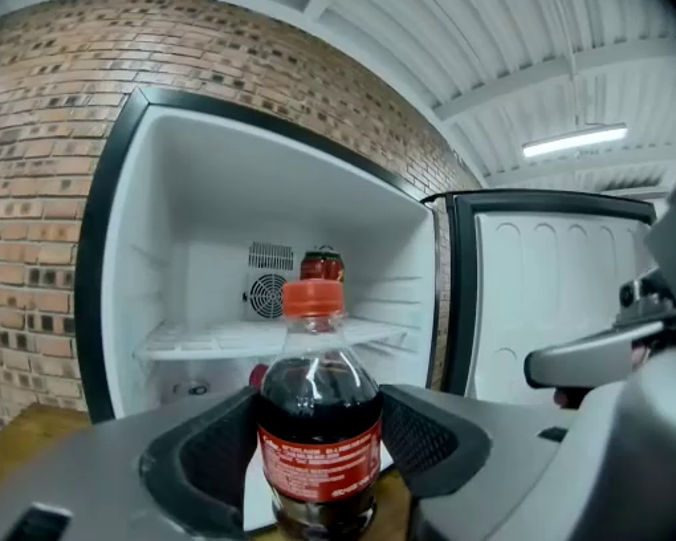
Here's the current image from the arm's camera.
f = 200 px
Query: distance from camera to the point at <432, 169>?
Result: 1.321 m.
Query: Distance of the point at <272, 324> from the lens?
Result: 0.302 m.
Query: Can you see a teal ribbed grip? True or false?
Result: False.
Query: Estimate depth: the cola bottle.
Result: 0.074 m.
